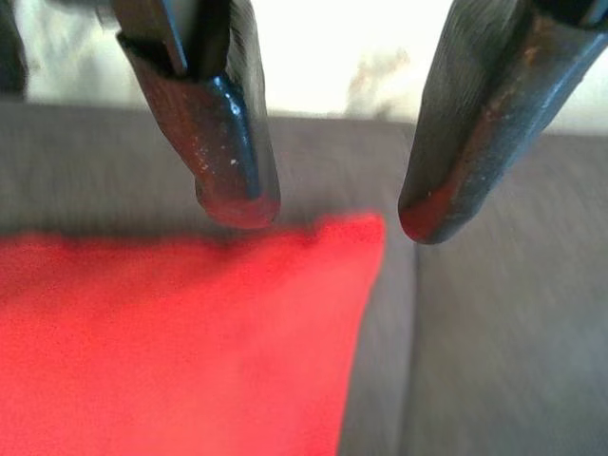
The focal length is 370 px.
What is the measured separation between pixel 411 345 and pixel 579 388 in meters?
0.181

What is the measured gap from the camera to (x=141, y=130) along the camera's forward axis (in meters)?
0.276

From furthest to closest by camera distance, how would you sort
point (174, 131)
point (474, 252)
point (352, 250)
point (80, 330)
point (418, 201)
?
point (474, 252) → point (352, 250) → point (80, 330) → point (418, 201) → point (174, 131)

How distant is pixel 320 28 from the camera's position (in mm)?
649

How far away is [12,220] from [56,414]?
0.143m

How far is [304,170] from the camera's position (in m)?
0.300

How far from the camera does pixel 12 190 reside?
0.246 metres

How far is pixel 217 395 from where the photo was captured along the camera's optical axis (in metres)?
0.196

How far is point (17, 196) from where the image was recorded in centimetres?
24.6

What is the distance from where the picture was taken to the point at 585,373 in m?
0.360

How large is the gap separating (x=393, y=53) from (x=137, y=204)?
60.0cm

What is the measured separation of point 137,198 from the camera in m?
0.262

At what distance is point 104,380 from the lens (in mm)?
176

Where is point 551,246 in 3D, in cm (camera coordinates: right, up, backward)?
(22.1, -1.2, -33.5)

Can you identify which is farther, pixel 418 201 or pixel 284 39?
pixel 284 39

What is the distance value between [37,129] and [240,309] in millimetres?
200

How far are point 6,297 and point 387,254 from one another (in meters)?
0.256

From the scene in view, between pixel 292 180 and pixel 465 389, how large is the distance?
25.6 centimetres

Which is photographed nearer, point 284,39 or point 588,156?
point 588,156

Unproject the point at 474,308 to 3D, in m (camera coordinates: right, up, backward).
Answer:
(0.151, -0.068, -0.336)

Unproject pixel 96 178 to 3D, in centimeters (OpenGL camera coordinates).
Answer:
(-14.7, 3.9, -25.8)

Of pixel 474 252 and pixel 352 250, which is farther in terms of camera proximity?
pixel 474 252

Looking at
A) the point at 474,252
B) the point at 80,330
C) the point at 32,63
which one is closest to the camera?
the point at 80,330
